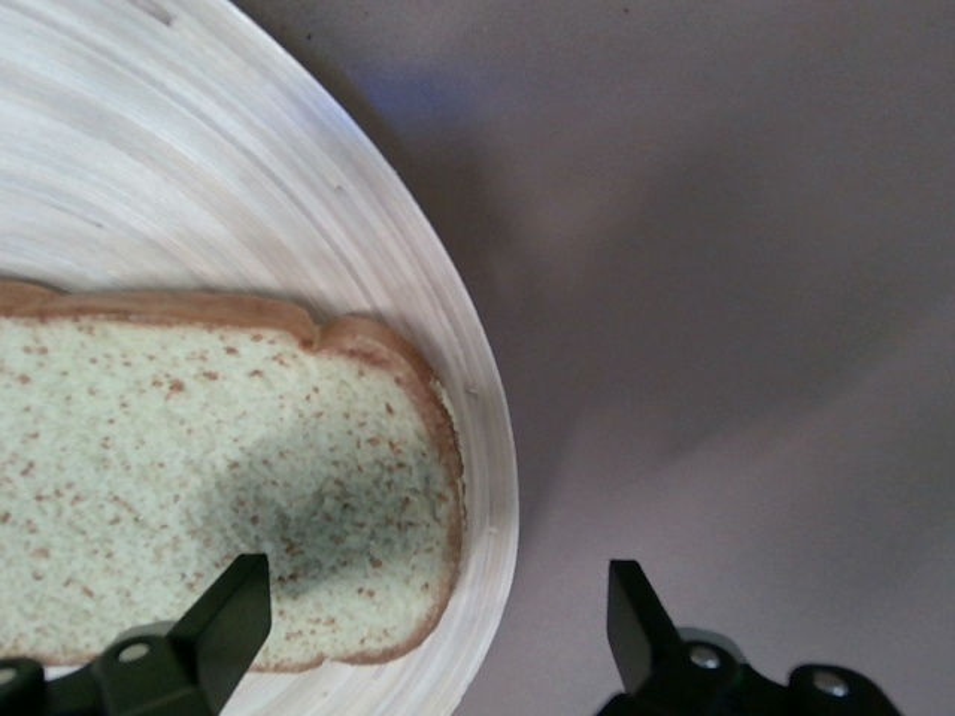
Prompt: In the camera view, which side of the bread slice at (184,431), right or left, faces toward the gripper?
Response: Right

Prompt: If an object sitting exactly at the photo's centre swapped places with the bread slice at (184,431), which way would the bread slice at (184,431) move, right or left?
Response: Right

